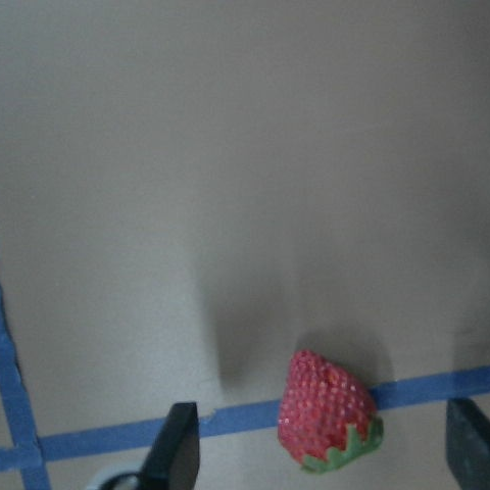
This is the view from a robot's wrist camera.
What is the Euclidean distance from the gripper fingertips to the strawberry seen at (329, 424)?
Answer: 2.1 centimetres
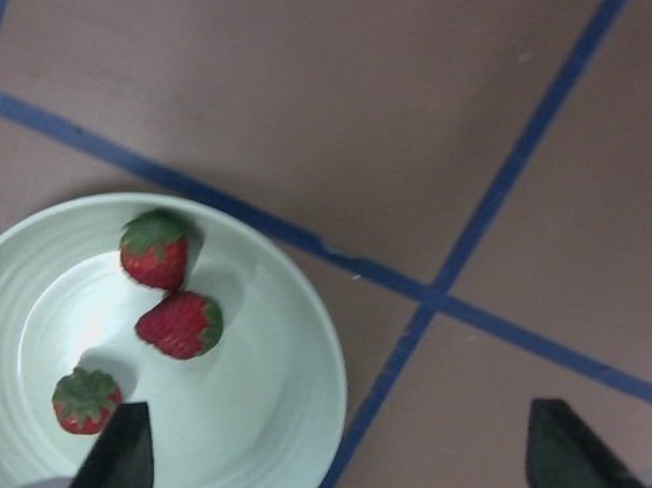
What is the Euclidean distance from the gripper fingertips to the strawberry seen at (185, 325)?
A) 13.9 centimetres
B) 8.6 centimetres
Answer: A
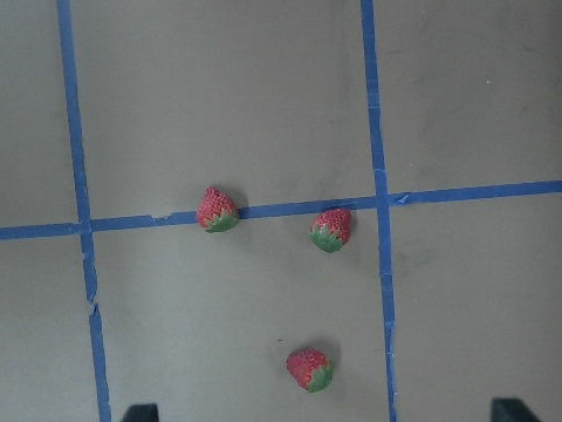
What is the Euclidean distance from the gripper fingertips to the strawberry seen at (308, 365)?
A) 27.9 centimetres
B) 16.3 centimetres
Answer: A
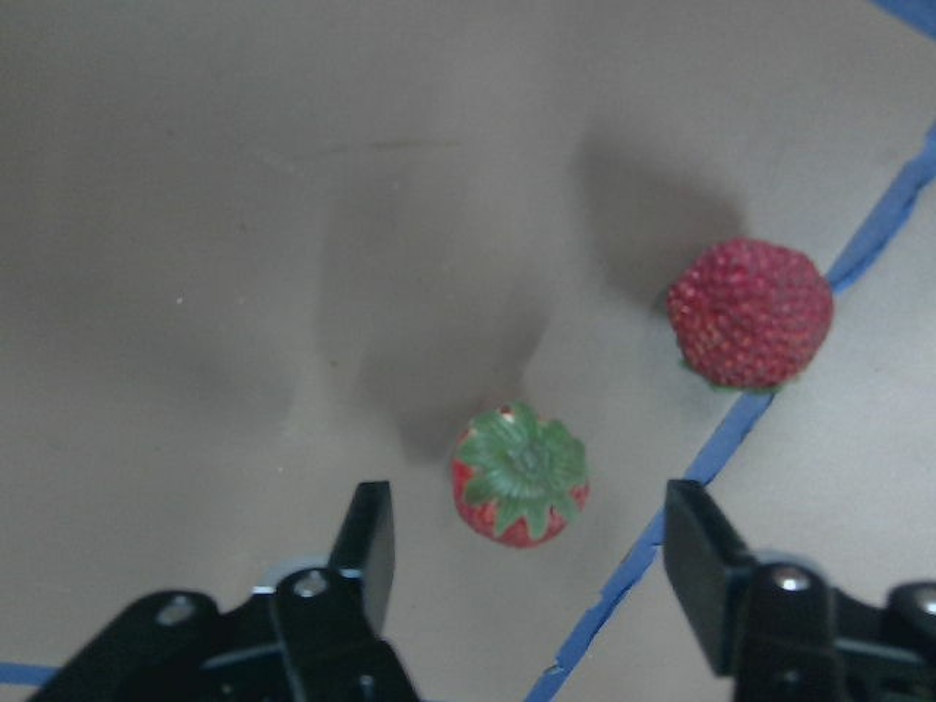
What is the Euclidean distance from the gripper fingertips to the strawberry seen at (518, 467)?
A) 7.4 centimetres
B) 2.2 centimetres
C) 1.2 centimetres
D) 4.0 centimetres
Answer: C
